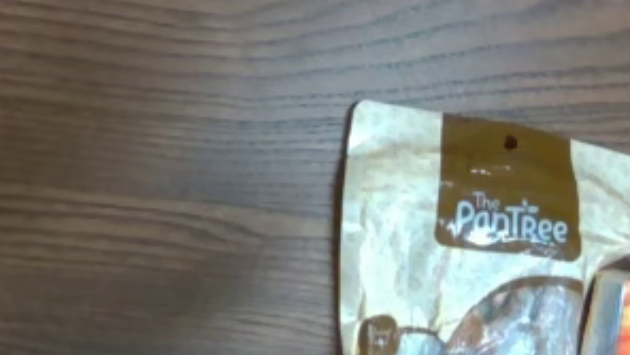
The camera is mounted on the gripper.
Relative to the camera, the spot at [618, 77] sits at a depth of 35.8 centimeters.
From the lens, the spot at [194, 230] is about 33.0 centimeters away.
Measured from the camera, the spot at [424, 283] is 32.5 centimeters away.
